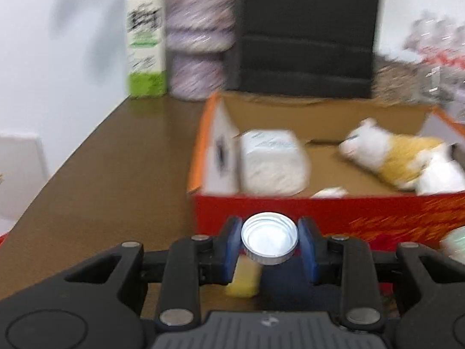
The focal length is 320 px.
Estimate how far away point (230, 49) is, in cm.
59.1
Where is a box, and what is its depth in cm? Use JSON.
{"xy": [376, 213], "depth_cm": 23.1}
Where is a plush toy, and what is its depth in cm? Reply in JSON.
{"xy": [398, 159], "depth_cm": 34.3}
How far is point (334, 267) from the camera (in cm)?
9.6
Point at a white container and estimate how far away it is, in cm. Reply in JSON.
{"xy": [274, 165], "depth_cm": 32.7}
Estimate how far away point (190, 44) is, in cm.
53.6
